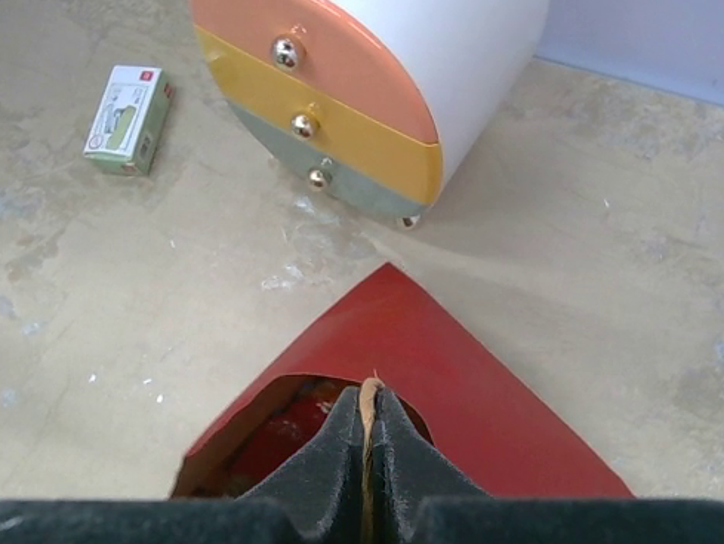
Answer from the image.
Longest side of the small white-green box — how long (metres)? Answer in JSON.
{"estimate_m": 0.118}

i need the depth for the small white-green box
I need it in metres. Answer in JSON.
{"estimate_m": 0.593}

